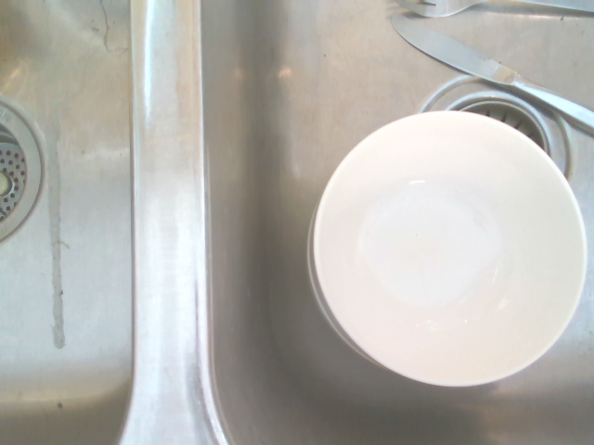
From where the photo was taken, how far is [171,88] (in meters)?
0.217

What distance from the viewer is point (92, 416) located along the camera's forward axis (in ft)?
1.261

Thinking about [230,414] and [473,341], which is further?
[473,341]

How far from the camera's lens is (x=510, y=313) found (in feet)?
1.059

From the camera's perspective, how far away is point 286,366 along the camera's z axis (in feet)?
1.280

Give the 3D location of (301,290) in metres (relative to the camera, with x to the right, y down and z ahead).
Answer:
(0.002, 0.053, 0.404)

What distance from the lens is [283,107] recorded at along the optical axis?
41.2 centimetres

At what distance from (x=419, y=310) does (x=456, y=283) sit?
0.097ft

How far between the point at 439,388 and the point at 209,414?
0.236 metres

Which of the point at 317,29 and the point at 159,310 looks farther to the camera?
the point at 317,29

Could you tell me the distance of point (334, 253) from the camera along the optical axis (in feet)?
1.064

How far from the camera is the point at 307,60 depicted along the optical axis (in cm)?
41.4

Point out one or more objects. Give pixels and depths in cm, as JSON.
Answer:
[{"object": "white bowl", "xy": [450, 245], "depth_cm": 34.3}]

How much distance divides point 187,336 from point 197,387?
0.061 feet

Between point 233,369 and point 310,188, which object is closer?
point 233,369

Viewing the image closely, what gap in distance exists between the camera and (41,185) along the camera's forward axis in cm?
41.2

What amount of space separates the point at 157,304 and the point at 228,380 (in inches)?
1.87

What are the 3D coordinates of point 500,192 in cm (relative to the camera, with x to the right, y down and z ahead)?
(11.9, -1.5, 33.3)
